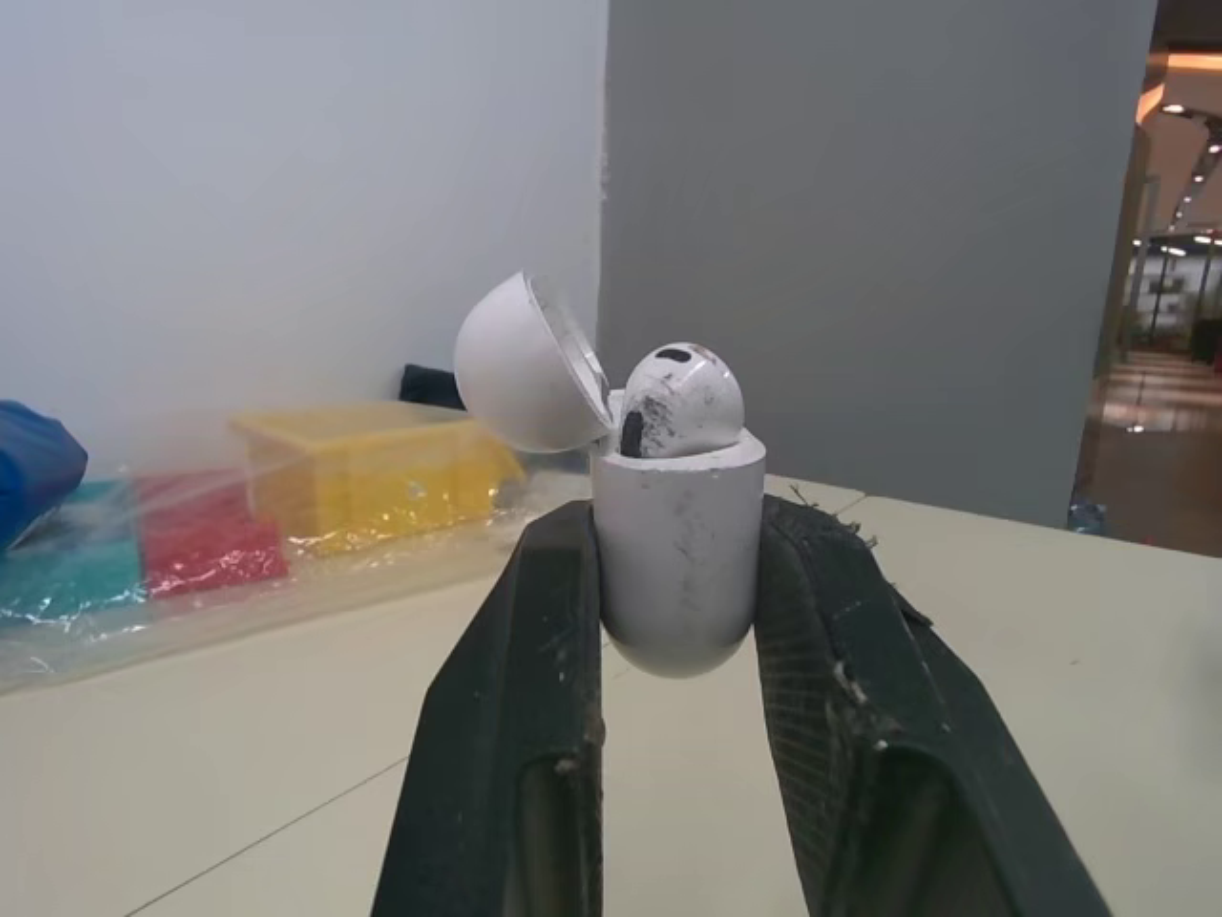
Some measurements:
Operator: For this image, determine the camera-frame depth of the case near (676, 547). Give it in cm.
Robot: ~8 centimeters
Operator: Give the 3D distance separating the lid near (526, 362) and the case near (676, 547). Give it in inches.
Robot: ~1 inch
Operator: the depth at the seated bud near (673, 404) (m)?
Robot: ~0.08 meters
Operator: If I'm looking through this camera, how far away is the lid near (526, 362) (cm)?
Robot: ~8 centimeters
